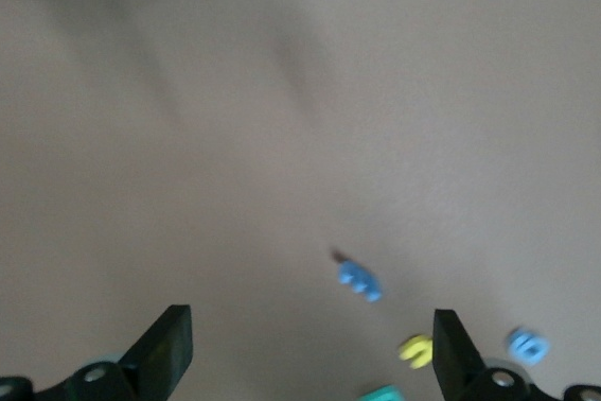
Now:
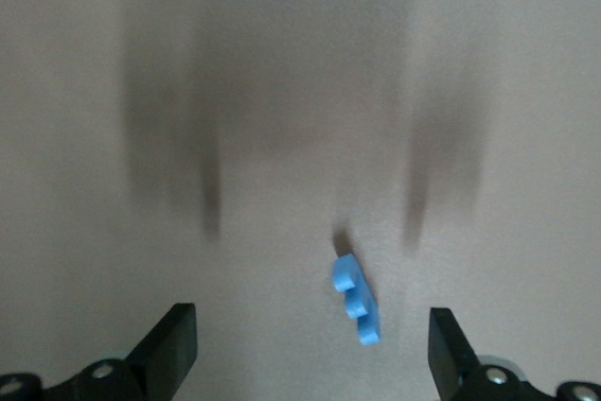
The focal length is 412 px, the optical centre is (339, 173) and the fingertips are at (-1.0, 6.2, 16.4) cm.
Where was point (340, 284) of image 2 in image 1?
[345, 278]
